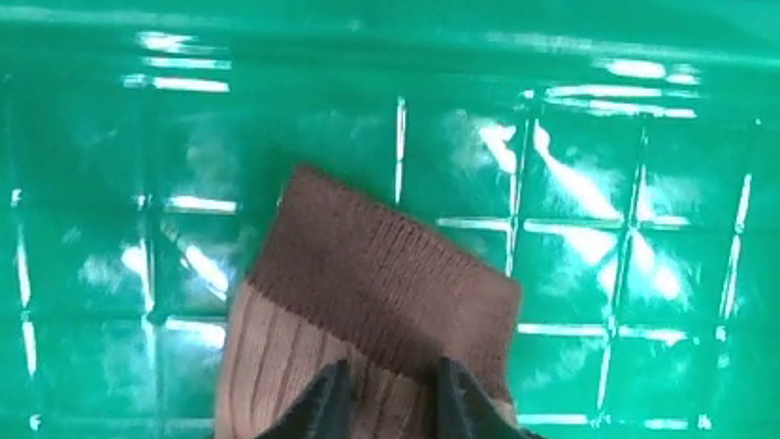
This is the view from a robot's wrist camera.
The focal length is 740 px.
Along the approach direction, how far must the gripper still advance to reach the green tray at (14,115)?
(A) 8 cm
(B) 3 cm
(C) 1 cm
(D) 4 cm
D
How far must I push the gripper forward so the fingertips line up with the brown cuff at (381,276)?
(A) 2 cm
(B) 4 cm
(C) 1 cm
A
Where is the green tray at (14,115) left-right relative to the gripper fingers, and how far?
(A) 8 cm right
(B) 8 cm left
B
